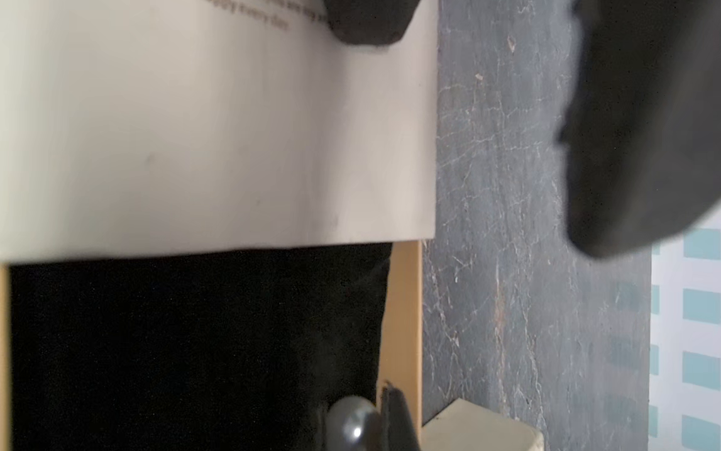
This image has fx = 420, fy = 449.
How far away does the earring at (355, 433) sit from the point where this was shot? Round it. 9 centimetres
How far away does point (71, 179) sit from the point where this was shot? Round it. 5 centimetres
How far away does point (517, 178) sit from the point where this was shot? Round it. 23 centimetres
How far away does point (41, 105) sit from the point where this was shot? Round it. 5 centimetres
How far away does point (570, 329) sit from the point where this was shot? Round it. 29 centimetres
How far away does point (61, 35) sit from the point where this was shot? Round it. 5 centimetres
